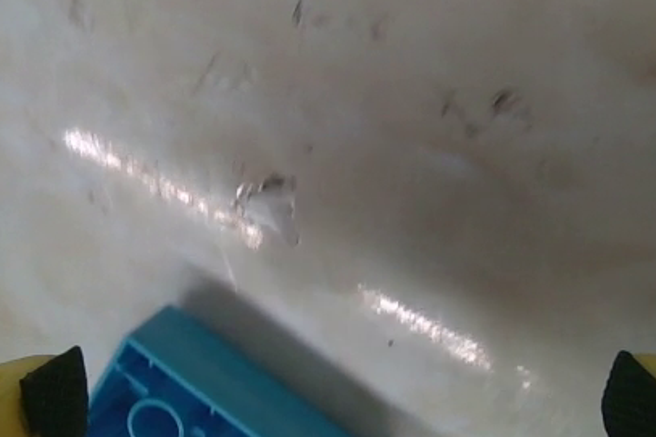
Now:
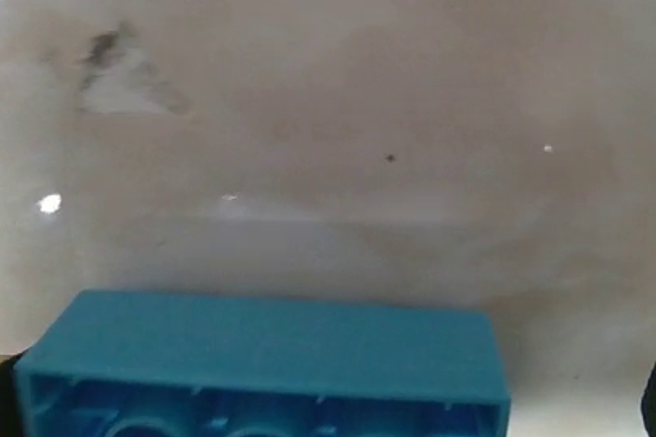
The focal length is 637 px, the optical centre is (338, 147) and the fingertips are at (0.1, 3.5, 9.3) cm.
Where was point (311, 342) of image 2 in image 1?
[284, 420]
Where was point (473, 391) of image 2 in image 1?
out of view
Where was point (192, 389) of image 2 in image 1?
[210, 408]
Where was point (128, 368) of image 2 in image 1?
[181, 373]
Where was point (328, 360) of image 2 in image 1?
out of view
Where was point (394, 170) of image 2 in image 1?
[387, 352]
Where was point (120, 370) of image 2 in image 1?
[176, 372]
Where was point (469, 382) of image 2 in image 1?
out of view
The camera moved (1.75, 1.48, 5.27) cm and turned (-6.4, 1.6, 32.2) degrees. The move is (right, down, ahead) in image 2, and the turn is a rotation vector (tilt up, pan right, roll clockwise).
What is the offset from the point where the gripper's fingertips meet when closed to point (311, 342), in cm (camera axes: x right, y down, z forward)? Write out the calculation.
In image 1: (284, 420)
Lens distortion: small
Without the rotation = (284, 420) rotated by (6.4, -1.6, -32.2) degrees = (398, 335)
Shift in x = 398 − 311 = 87 px
Pixels from centre = 398 − 338 = 60 px
Depth = (focal length × move right − pixels from centre × move ahead) / shift = (637 × 1.75 − 60 × 5.27) / 87 = (1114.75 − 316.2) / 87 = 798.55 / 87 = 9.2 cm
Right of the camera = (x − centre x) × depth / focal length = (311 − 338) × 9.2 / 637 = -0.4 cm
Down from the camera = (y − centre y) × depth / focal length = (342 − 147) × 9.2 / 637 = 2.8 cm
Offset = (right, down, depth) − fingertips = (-0.4, 2.8, 9.2) − (0.1, 3.5, 9.3) = (-0.5, -0.7, -0.1) cm
Between the fingers? yes
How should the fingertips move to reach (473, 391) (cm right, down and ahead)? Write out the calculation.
In image 1: out of view, so can't triangulate
Estimated depth ≈ 8.2 cm
Right of the camera = (x − centre x) × depth / focal length = (473 − 338) × 8.2 / 637 = 1.7 cm
Down from the camera = (y − centre y) × depth / focal length = (391 − 147) × 8.2 / 637 = 3.1 cm
Offset = (right, down, depth) − fingertips = (1.7, 3.1, 8.2) − (0.1, 3.5, 9.3) = (1.6, -0.4, -1.1) cm
Between the fingers? yes
